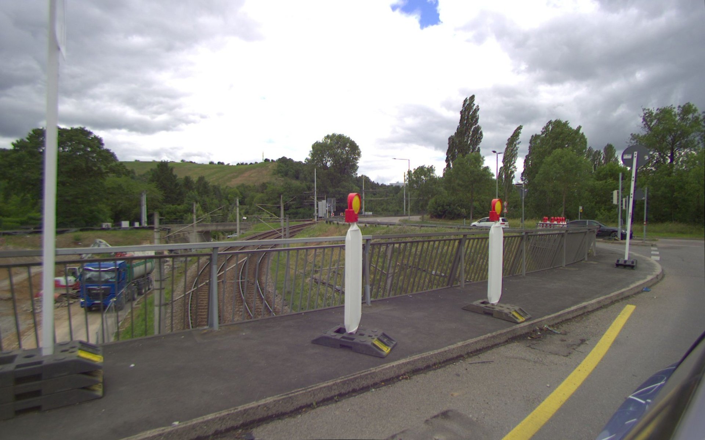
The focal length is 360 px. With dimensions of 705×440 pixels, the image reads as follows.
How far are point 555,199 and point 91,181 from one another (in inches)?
3528

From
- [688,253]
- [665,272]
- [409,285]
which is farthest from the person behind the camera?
[409,285]

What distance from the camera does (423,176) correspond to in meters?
58.3

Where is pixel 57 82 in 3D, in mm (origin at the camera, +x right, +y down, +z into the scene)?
(-1992, -885, 2503)

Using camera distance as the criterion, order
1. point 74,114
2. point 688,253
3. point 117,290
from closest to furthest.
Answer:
point 74,114 < point 688,253 < point 117,290

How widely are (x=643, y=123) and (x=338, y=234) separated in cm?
4597

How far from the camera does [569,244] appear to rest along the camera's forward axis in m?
9.79

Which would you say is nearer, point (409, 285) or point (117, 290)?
point (409, 285)

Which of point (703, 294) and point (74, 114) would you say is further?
point (703, 294)

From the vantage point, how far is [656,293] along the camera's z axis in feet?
22.7

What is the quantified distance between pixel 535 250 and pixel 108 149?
276 ft

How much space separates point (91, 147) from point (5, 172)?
14.6 metres

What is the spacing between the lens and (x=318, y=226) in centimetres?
4933

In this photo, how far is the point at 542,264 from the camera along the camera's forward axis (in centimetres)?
897

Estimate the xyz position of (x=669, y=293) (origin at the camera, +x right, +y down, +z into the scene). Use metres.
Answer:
(6.21, 1.44, 7.03)

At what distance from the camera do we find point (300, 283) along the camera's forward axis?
96.3ft

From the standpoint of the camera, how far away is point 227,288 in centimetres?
2930

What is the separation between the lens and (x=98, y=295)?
87.6ft

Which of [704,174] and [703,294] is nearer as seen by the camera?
[703,294]

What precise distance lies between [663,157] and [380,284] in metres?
46.8

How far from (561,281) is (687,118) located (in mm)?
53261

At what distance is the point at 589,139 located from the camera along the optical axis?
2972 inches

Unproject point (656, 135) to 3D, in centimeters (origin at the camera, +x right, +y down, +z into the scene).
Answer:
(3849, -963, 4547)
